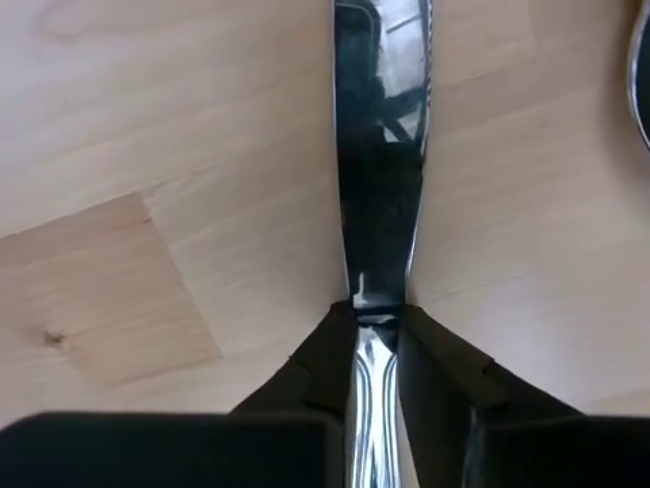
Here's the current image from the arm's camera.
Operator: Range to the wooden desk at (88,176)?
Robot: approx. 94 mm
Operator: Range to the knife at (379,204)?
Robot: approx. 90 mm
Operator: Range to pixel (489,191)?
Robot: approx. 95 mm
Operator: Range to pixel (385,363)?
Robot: approx. 107 mm
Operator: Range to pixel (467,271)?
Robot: approx. 103 mm
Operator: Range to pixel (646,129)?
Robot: approx. 86 mm
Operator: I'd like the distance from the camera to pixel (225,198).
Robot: approx. 96 mm
